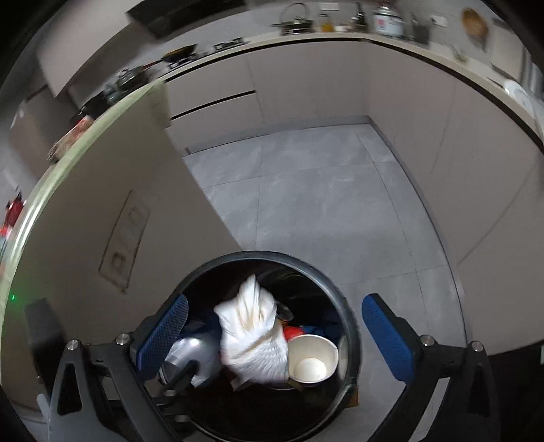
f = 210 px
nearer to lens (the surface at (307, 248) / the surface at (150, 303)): surface at (150, 303)
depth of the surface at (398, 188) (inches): 42
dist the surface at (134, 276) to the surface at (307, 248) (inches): 31
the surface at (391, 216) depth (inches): 39
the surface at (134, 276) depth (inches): 13
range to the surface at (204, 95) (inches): 50
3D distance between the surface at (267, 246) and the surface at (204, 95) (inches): 49
